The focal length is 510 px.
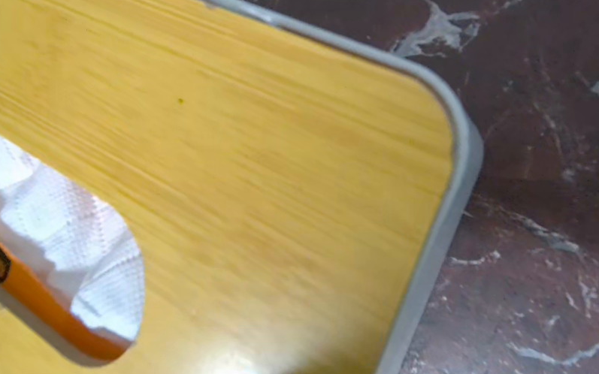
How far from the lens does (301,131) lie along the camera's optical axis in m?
0.091

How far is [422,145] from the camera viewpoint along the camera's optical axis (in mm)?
82

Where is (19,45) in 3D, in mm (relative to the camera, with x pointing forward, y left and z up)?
(121, 68, 32)

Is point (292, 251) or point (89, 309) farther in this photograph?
point (89, 309)

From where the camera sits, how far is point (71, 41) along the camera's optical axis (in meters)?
0.114

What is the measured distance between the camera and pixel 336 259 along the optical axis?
8.9cm

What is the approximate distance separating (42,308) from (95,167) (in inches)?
1.62

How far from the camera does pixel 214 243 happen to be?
0.328 ft

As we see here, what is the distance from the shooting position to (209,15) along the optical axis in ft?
0.323

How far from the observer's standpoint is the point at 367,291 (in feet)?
0.285

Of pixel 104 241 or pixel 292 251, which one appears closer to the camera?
pixel 292 251

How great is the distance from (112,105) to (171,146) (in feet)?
0.059

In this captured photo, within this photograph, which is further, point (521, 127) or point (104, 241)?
point (521, 127)

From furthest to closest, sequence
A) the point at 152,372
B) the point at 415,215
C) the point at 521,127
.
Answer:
the point at 521,127 → the point at 152,372 → the point at 415,215

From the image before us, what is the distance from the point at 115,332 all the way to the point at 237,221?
46 mm

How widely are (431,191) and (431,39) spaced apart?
0.356 feet

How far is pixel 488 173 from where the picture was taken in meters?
0.171

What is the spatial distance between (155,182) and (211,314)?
2.8 centimetres

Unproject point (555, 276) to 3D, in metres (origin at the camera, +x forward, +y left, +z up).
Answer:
(0.165, -0.082, -0.026)

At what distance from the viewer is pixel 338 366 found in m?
0.090

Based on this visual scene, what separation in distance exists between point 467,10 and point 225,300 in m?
0.126

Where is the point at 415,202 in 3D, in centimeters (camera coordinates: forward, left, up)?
(8.3, -1.9, -0.2)

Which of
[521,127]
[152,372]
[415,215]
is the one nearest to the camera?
[415,215]
